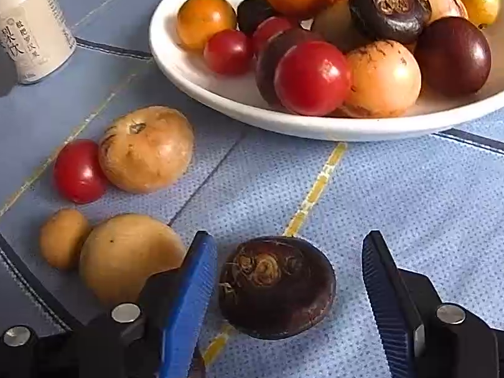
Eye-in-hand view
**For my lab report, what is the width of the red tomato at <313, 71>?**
about 2.9 centimetres

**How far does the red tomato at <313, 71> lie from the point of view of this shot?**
about 13.9 centimetres

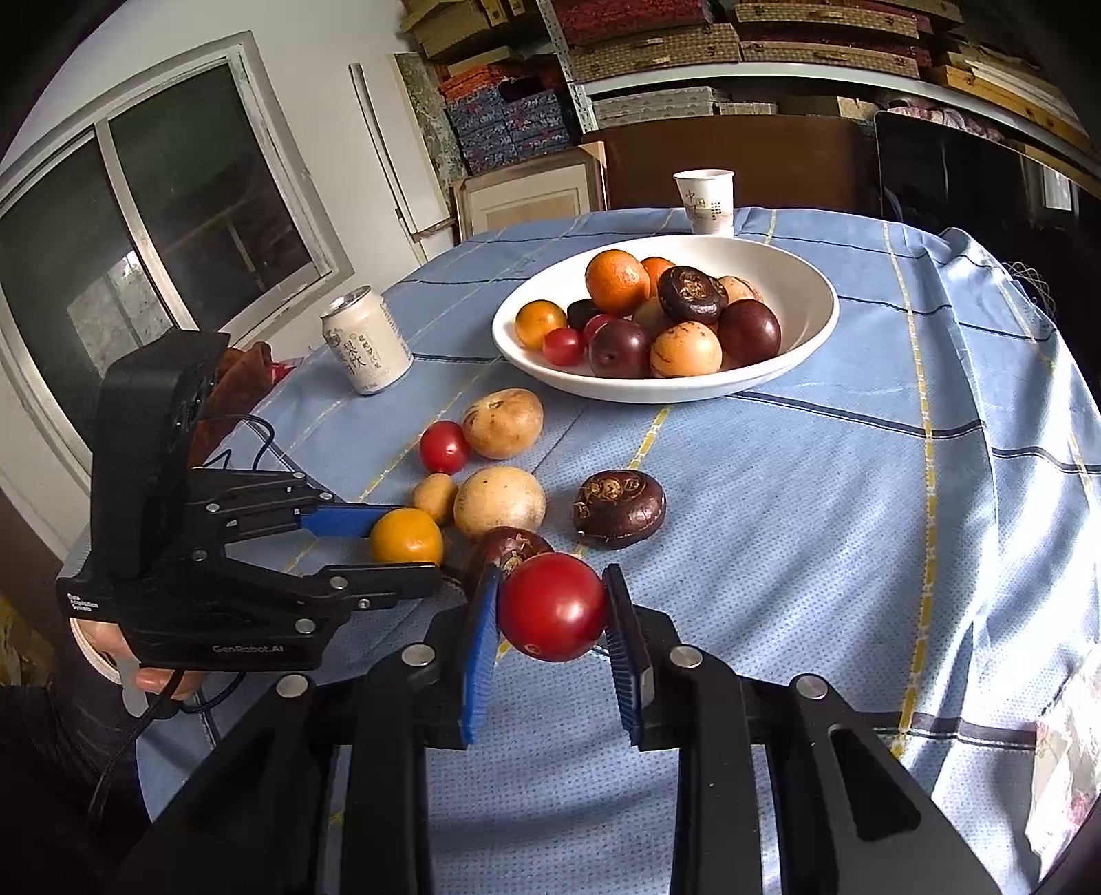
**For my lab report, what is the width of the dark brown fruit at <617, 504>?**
about 4.1 centimetres

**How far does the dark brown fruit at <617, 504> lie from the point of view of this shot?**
about 17.8 centimetres

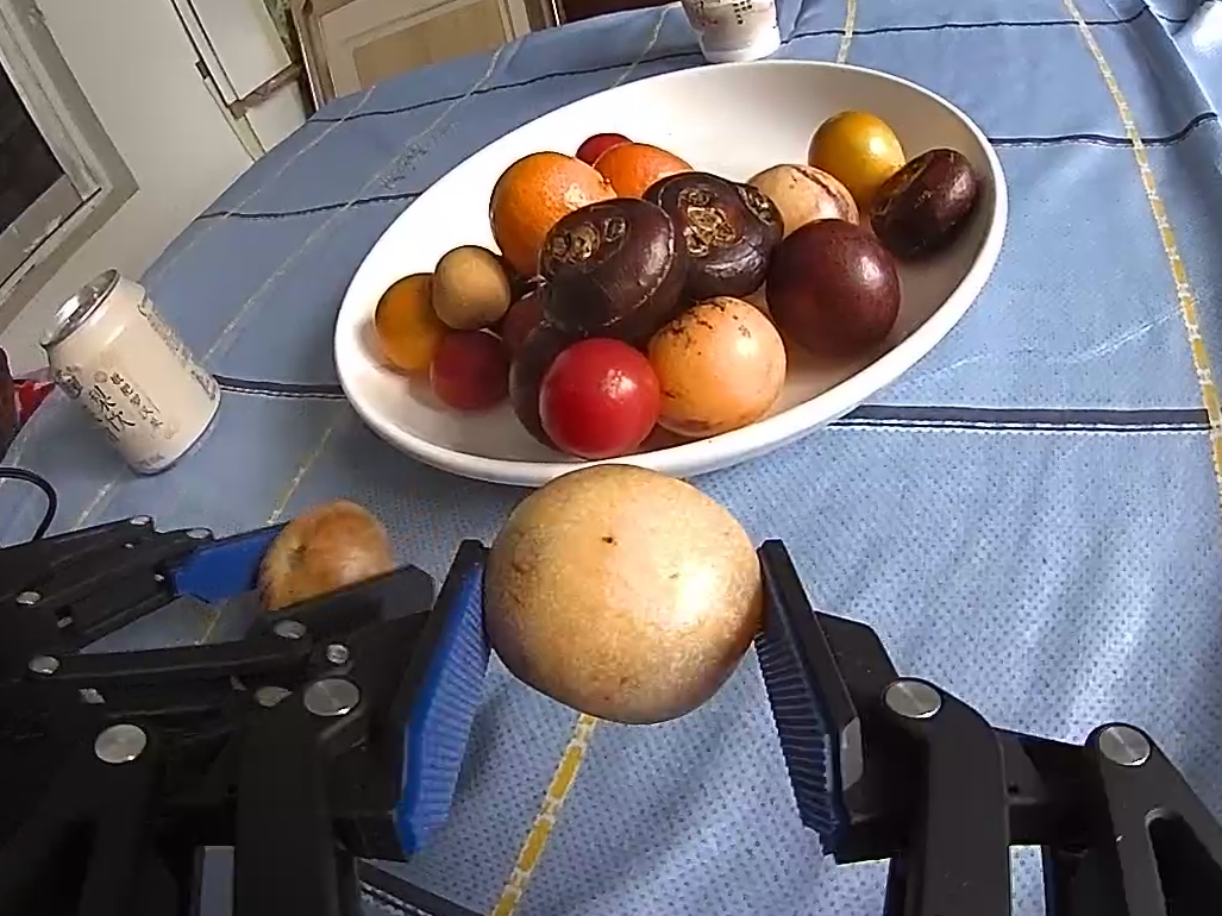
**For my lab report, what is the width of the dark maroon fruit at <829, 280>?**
about 3.9 centimetres

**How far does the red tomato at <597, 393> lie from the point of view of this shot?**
about 17.1 centimetres

